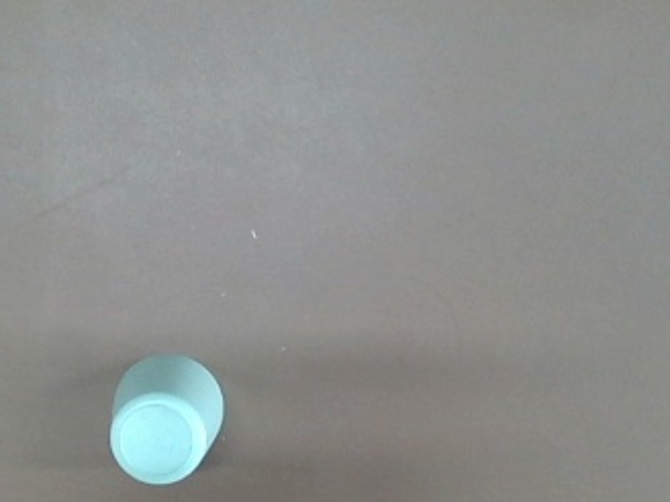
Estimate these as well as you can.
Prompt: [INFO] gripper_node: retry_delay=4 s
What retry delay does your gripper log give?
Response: The log gives a retry delay of 4 s.

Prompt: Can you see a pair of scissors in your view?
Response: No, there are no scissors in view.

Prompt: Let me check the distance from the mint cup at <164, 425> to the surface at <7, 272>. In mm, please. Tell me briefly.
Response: About 163 millimeters apart.

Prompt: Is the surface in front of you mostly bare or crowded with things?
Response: The surface is mostly bare.

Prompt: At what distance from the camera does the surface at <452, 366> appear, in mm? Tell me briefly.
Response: Estimated at 551 millimeters.

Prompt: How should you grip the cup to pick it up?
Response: I should close my gripper gently around its sides so that I don't squash it or knock it over.

